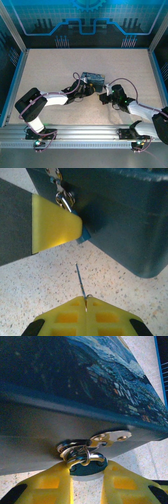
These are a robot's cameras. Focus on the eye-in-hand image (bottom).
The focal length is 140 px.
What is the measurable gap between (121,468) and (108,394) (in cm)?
4.3

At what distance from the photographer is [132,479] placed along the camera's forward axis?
68 millimetres

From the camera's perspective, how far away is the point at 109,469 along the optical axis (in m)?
0.078

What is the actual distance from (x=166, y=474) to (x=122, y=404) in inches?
18.05

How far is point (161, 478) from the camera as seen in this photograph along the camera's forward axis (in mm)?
387

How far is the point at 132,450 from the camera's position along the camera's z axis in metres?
0.288

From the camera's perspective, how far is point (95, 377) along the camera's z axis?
0.230 ft

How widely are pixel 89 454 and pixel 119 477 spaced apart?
0.069 ft

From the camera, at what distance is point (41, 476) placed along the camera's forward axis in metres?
0.071

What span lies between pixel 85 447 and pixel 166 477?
0.449 meters

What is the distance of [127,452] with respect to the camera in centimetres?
27.5

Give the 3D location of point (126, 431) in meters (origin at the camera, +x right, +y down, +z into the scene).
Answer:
(0.024, 0.006, 0.076)

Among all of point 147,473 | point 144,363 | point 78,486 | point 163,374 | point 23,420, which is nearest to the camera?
point 23,420

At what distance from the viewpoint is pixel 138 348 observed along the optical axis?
388mm

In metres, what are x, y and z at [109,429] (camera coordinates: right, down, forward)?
(0.013, 0.005, 0.070)

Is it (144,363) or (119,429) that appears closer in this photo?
(119,429)

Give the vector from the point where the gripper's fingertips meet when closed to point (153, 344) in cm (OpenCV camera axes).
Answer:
(25.9, -31.9, 41.0)

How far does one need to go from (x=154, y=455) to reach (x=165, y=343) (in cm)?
47.5

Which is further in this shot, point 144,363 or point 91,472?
point 144,363

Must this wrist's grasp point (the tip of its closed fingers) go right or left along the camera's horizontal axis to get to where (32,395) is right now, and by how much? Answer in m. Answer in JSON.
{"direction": "left", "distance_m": 0.017}

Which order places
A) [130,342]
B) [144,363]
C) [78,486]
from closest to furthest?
[78,486]
[130,342]
[144,363]

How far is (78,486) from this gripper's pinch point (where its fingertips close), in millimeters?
100

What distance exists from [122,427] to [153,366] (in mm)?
490

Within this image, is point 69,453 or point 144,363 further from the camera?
point 144,363

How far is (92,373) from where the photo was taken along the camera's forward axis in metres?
0.070

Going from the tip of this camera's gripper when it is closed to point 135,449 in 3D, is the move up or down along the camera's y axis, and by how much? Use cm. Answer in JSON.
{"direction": "down", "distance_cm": 3.2}

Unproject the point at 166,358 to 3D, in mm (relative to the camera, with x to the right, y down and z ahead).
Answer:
(342, -254, 554)
